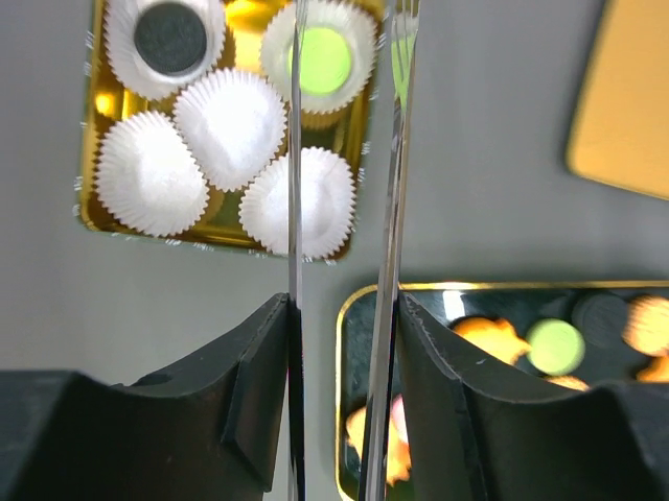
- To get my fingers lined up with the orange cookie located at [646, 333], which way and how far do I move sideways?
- 25.4 cm to the right
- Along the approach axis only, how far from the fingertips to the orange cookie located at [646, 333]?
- 8.5 cm
